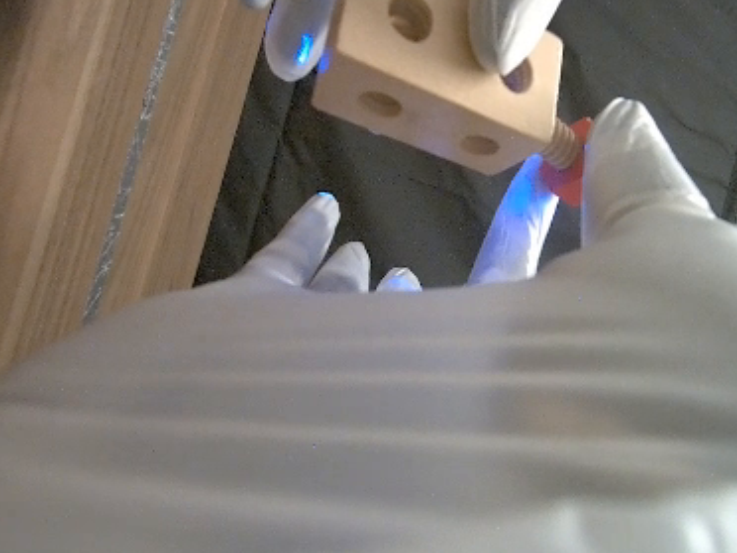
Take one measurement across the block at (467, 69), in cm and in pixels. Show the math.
Actual size ≈ 6.2 cm
Edges: (336, 19), (554, 103)
Size in the image = sqrt((554 - 336)^2 + (103 - 19)^2) = 234 px
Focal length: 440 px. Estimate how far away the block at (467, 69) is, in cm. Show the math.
Distance from the camera = focal length * actual size / size in the image = 440 * 6.2 / 234 = 11.7 cm
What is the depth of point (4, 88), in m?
0.176
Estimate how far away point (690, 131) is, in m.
0.756
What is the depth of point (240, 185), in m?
0.562
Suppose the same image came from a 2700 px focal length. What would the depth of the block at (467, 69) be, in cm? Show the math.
Distance from the camera = focal length * actual size / size in the image = 2700 * 6.2 / 234 = 71.5 cm
